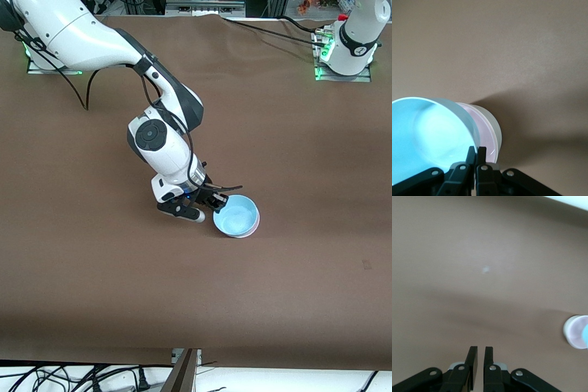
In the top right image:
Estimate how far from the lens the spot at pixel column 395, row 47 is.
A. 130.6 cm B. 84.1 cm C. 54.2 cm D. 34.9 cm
D.
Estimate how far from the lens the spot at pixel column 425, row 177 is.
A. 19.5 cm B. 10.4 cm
B.
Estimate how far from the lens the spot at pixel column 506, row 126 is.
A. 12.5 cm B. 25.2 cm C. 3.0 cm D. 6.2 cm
B.
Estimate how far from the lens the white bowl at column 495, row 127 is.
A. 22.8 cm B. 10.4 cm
A.
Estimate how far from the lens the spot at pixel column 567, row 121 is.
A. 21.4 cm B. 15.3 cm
A.
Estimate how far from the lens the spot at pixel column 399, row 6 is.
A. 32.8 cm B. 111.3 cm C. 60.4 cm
A.
